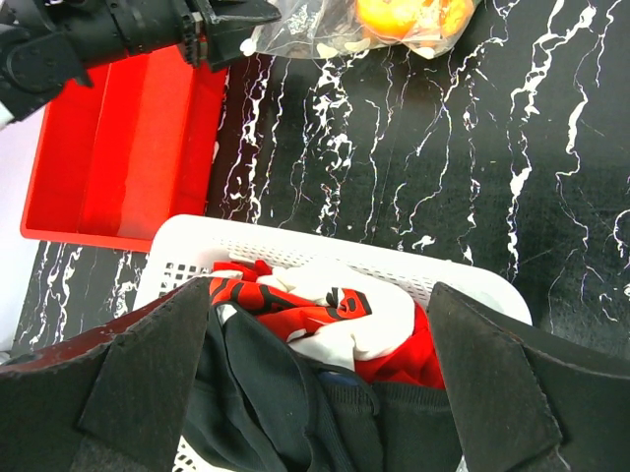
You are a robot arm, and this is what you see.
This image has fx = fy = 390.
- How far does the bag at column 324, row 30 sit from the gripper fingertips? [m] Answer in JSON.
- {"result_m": 0.346}
